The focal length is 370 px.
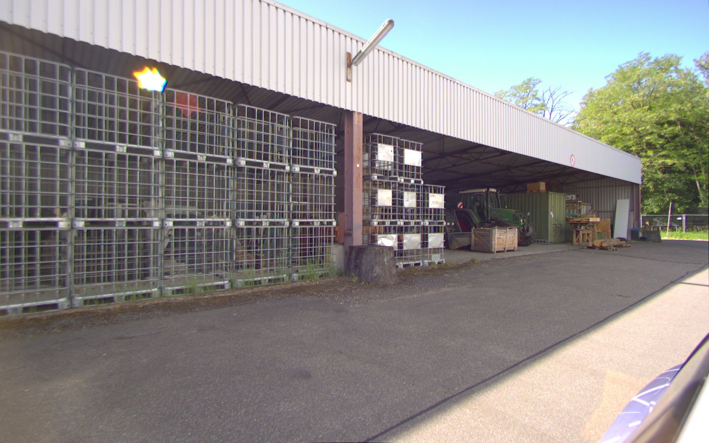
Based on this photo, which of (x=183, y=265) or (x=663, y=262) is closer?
(x=183, y=265)

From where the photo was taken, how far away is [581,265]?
11.0 meters

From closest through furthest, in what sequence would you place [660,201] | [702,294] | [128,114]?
[128,114], [702,294], [660,201]

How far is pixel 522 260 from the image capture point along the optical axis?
1252cm

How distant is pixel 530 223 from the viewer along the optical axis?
1816 centimetres

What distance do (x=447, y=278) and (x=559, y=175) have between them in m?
26.5

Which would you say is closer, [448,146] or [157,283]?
[157,283]

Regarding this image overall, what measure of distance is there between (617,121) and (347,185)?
34854 millimetres

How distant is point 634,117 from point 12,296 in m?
41.6

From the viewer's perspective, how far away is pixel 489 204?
18271mm

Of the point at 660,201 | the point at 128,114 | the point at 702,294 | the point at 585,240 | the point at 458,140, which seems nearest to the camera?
the point at 128,114

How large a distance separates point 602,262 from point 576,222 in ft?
34.3

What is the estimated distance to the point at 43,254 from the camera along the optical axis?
5986mm

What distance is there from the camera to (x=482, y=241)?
15.0 m

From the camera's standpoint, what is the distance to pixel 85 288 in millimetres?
5572

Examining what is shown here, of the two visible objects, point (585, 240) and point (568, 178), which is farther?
point (568, 178)

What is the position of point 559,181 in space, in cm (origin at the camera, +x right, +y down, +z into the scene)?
(1722, -285, 3008)

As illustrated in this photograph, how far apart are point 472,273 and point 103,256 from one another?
8.00 m

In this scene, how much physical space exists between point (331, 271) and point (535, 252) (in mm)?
10039

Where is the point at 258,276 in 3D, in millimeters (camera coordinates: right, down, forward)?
(-1860, 1155, 7443)

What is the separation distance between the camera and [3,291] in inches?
228

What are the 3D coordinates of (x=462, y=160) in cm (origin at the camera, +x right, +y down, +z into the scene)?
(728, -350, 2362)

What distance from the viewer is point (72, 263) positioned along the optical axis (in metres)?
6.02
